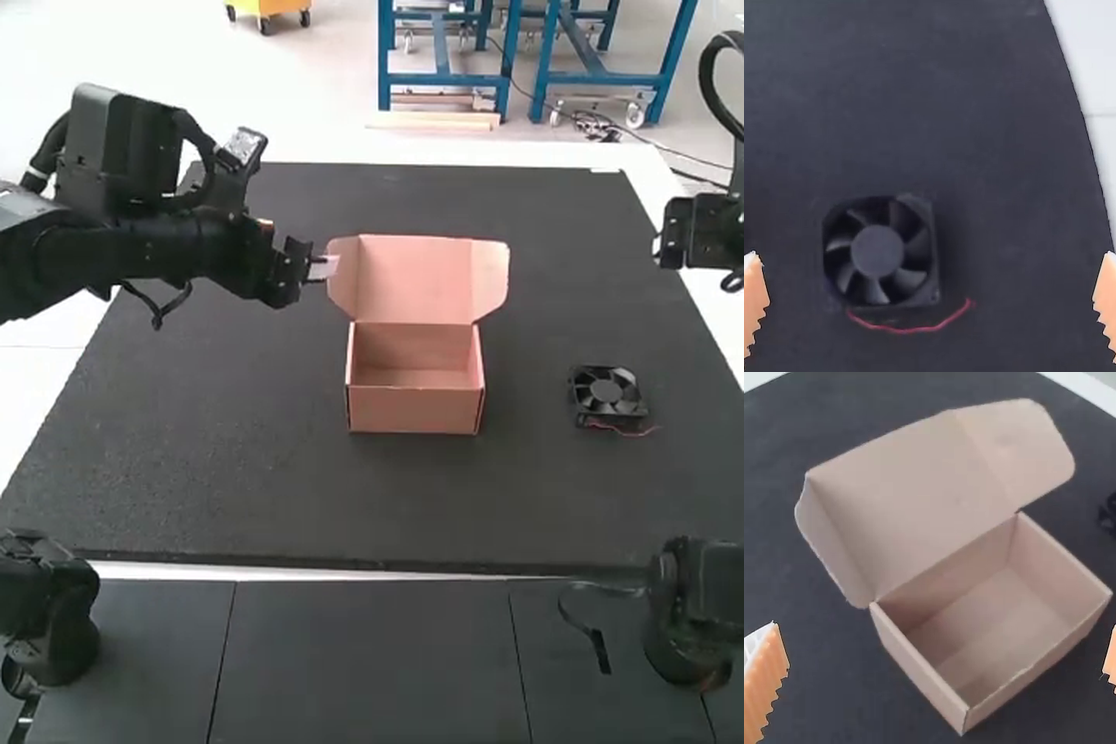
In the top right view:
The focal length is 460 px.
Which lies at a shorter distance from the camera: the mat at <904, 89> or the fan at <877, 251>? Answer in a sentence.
Looking at the mat at <904, 89> and the fan at <877, 251>, what sits nearer the lens is the fan.
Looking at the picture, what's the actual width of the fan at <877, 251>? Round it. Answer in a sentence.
In reality, the fan at <877, 251> is 9 centimetres wide.
